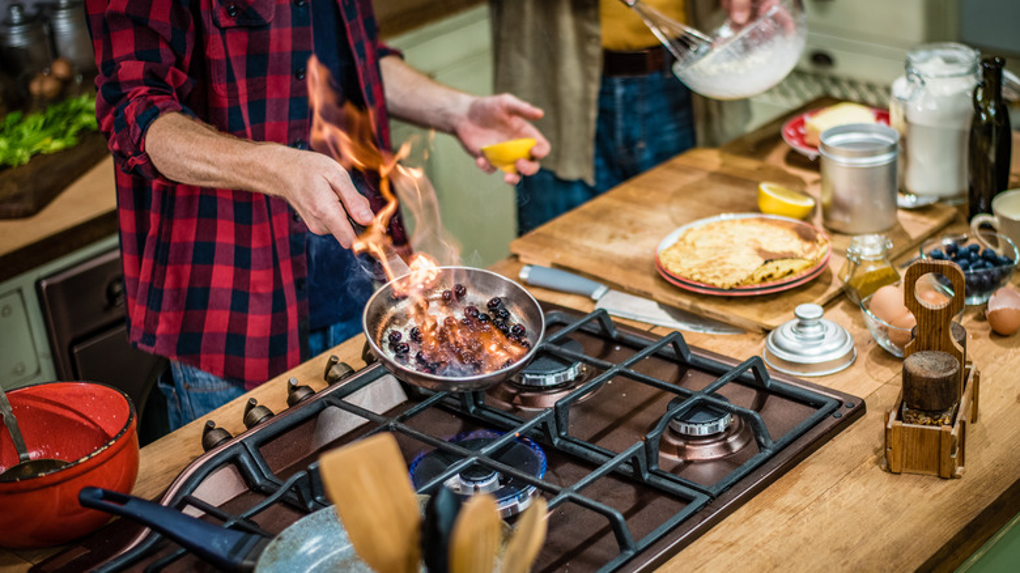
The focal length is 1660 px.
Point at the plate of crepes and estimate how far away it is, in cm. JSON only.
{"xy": [743, 254], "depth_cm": 238.0}
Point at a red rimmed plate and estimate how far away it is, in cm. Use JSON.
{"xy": [748, 288], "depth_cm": 229.1}
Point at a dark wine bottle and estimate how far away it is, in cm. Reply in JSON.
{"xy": [989, 140], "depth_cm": 242.3}
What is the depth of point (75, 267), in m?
2.90
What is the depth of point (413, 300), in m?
2.08
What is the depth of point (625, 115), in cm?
323.3
